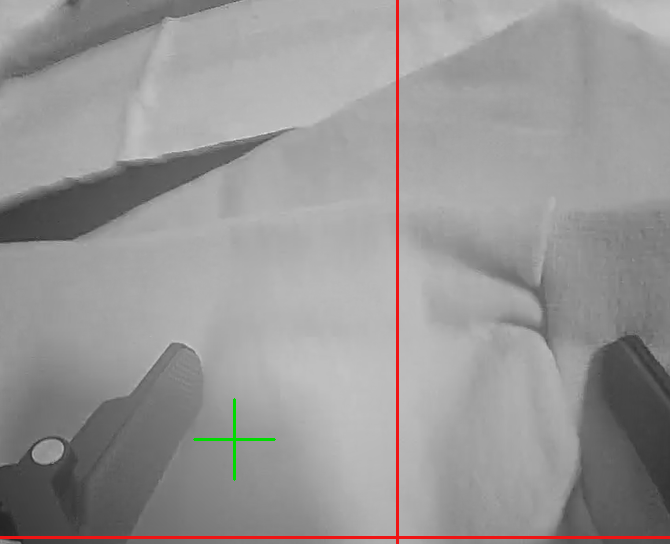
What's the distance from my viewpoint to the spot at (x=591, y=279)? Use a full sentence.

From where the picture was taken, the spot at (x=591, y=279) is about 10.2 cm away.

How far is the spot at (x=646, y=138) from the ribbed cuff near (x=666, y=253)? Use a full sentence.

A straight line from the spot at (x=646, y=138) to the ribbed cuff near (x=666, y=253) would be 7.0 cm long.

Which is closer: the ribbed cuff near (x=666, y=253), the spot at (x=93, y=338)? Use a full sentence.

The ribbed cuff near (x=666, y=253) and the spot at (x=93, y=338) differ in depth, and the closer of them is the ribbed cuff near (x=666, y=253).

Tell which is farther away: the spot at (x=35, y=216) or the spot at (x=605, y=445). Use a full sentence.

Of the spot at (x=35, y=216) and the spot at (x=605, y=445), the more remote from the camera is the spot at (x=35, y=216).

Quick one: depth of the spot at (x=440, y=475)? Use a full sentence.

The spot at (x=440, y=475) appears at a camera distance of 9.5 cm.

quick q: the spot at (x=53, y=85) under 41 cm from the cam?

yes

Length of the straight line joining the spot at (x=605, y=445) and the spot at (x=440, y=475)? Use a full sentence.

The vector from the spot at (x=605, y=445) to the spot at (x=440, y=475) has a length of 3.7 cm.

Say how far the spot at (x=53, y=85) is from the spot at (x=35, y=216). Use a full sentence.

The vector from the spot at (x=53, y=85) to the spot at (x=35, y=216) has a length of 12.5 cm.

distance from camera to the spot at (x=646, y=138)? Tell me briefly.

The depth of the spot at (x=646, y=138) is 14.2 cm.

